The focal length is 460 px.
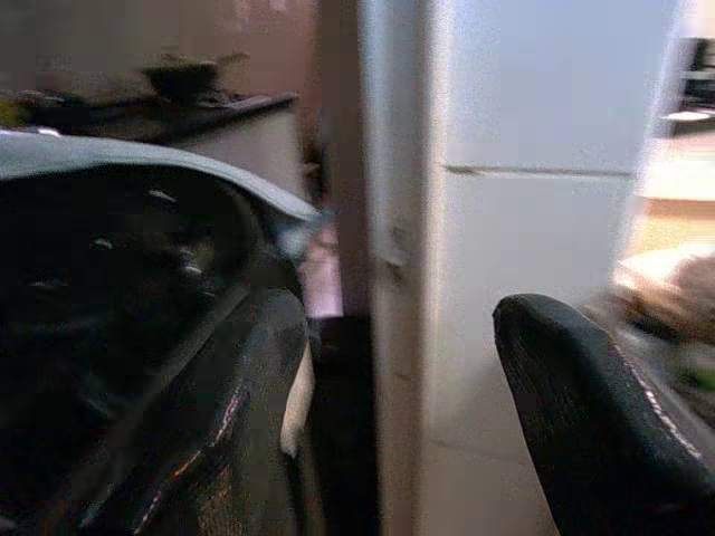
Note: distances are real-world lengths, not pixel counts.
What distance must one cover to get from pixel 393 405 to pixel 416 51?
0.310m

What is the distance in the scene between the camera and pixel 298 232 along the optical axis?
28.1 centimetres

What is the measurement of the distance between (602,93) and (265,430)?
29.5cm

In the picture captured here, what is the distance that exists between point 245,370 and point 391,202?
0.900ft

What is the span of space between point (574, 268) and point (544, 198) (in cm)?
6.2

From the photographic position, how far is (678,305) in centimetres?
29.0

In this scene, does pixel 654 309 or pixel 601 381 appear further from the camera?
pixel 654 309

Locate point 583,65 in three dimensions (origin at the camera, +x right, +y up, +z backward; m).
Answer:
(0.134, 0.123, -0.274)

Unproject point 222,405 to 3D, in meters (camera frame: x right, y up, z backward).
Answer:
(-0.019, -0.019, -0.062)

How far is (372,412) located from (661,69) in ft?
1.235

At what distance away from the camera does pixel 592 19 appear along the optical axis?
0.261 m

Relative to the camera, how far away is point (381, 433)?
0.468 m

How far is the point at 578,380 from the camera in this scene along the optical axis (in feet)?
0.220

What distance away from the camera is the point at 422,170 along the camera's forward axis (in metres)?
0.320

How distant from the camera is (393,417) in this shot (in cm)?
44.8

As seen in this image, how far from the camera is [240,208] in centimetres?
25.2

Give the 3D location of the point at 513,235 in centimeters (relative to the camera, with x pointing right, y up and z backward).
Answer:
(11.3, 2.5, -34.1)

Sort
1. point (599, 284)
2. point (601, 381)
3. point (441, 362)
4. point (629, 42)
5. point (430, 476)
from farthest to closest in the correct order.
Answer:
point (430, 476) → point (441, 362) → point (599, 284) → point (629, 42) → point (601, 381)

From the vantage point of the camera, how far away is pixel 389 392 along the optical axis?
43.2 centimetres

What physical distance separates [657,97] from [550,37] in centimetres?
7.6

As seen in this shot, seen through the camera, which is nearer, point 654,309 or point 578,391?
point 578,391

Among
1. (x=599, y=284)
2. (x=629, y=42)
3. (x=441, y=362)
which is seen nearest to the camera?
(x=629, y=42)

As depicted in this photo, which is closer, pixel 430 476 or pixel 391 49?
pixel 391 49
